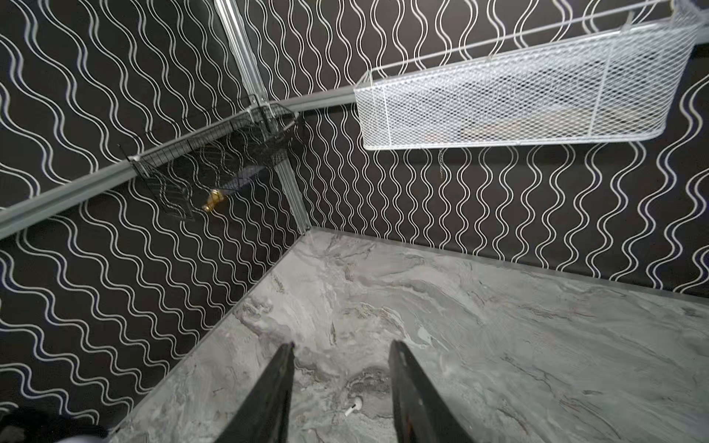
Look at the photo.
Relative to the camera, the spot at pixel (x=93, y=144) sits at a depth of 0.449 metres.
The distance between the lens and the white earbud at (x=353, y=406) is 0.402 metres.
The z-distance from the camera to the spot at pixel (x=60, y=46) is 0.404 metres.
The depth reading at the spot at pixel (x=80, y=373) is 0.468 metres.
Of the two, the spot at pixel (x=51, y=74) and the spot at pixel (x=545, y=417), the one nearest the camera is the spot at pixel (x=545, y=417).
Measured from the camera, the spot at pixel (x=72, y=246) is 0.442 metres away.
